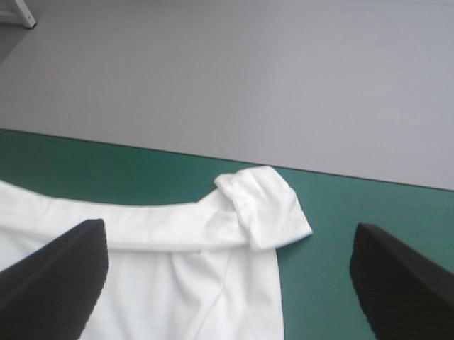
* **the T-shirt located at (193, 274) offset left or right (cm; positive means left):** 3.4
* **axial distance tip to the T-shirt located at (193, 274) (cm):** 17.8
